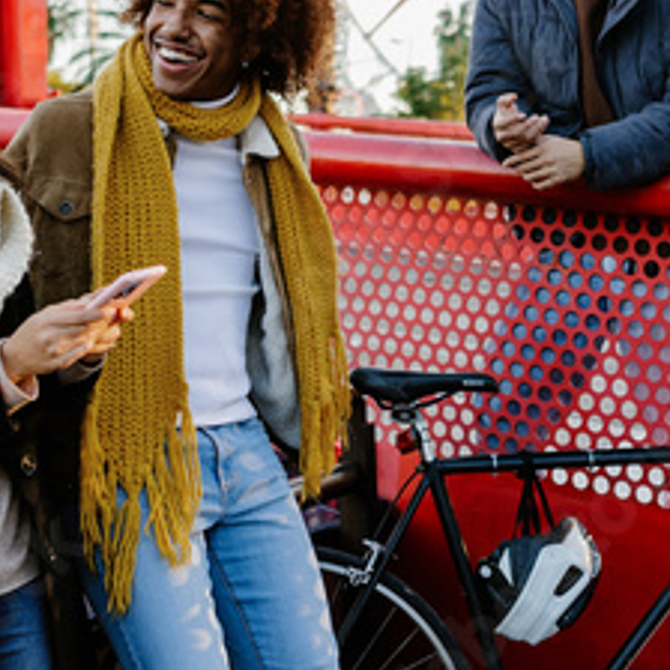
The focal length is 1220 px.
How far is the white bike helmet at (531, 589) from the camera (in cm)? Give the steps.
Endpoints: (487, 604), (601, 560)
Actual span ≈ 23.1 cm
Span in the image = sqrt((601 - 487)^2 + (604 - 560)^2) = 122 px
Depth = focal length * actual span / span in the image = 1220 * 23.1 / 122 = 231.0 cm
